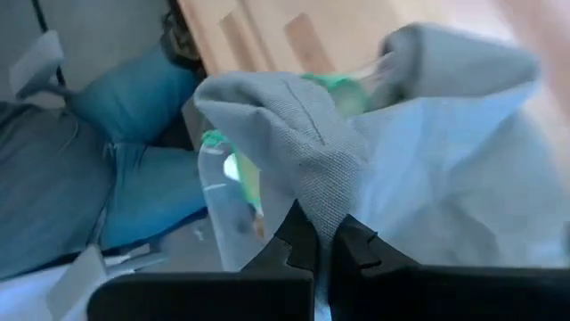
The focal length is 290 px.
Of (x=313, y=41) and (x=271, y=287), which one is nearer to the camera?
(x=271, y=287)

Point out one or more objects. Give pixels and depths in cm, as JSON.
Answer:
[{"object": "grey towel", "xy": [331, 193], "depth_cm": 9.0}]

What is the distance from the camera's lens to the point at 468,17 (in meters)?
0.320

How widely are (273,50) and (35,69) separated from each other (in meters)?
0.839

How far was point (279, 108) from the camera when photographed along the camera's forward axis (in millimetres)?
106

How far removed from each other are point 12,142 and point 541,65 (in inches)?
39.22

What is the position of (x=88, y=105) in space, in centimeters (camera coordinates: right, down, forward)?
(-59.9, -17.3, 85.6)

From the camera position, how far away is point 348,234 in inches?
2.96

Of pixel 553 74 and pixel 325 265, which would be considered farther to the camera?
pixel 553 74

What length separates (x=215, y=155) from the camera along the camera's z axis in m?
0.306

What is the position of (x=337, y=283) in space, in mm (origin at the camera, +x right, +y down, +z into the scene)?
(13, 32, 77)

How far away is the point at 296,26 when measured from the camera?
40.7 cm

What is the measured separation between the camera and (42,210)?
67.9cm

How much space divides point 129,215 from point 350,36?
2.447 feet

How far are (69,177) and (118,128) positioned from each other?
203 millimetres

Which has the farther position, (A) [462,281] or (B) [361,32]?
(B) [361,32]

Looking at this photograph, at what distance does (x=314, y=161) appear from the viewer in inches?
3.60

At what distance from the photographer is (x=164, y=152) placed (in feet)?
2.864
